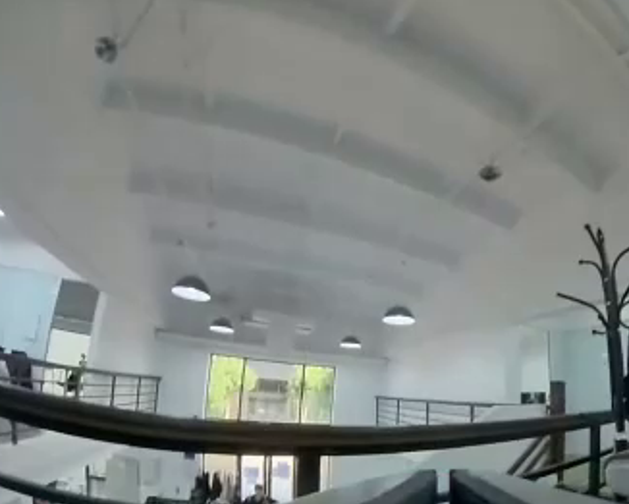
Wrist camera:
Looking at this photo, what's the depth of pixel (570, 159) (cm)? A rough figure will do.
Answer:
226 centimetres
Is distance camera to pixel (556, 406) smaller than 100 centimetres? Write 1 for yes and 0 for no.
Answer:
0
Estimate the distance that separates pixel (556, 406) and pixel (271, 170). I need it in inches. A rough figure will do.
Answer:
175 inches
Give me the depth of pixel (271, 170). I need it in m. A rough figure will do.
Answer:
3.92 metres
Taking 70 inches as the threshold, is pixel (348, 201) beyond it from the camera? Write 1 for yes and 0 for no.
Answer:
1
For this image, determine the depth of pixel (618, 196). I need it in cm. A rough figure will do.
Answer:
205 centimetres
